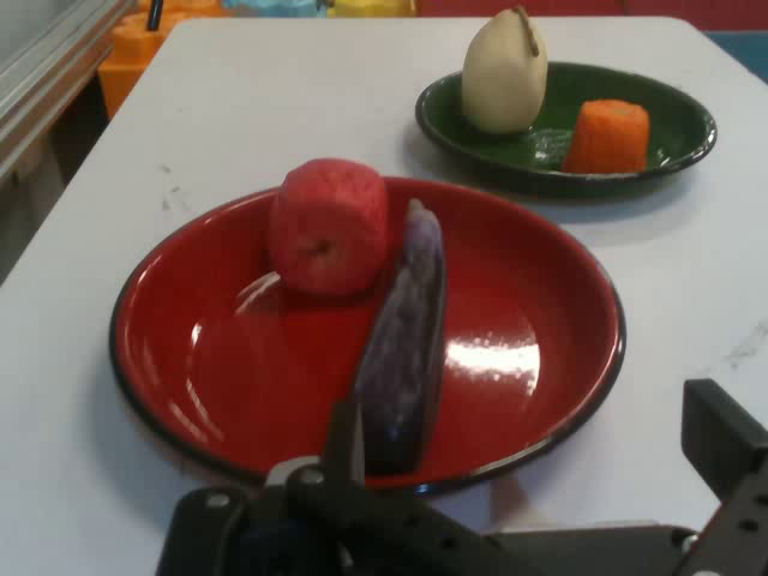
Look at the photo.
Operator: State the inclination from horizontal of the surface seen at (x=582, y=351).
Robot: About 54°
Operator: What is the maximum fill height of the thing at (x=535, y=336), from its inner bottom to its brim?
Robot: About 3.2 centimeters
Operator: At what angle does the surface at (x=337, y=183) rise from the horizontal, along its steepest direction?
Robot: About 10°
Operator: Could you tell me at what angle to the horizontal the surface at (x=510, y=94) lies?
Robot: About 88°
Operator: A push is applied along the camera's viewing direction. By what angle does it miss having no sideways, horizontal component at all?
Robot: About 54°
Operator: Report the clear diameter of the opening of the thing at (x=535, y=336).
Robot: About 22.7 centimeters
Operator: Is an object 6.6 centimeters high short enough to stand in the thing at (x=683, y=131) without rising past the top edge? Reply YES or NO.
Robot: NO
